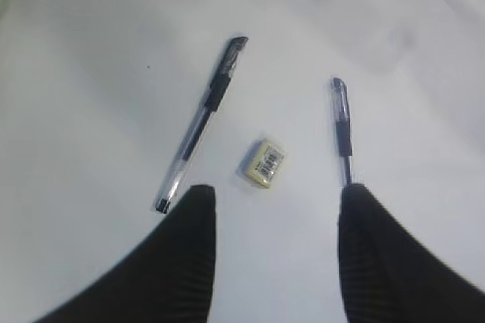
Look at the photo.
L/R offset to the eraser at (264, 163) (mm; count right as positive): -7
estimated depth of the eraser at (264, 163) (mm): 371
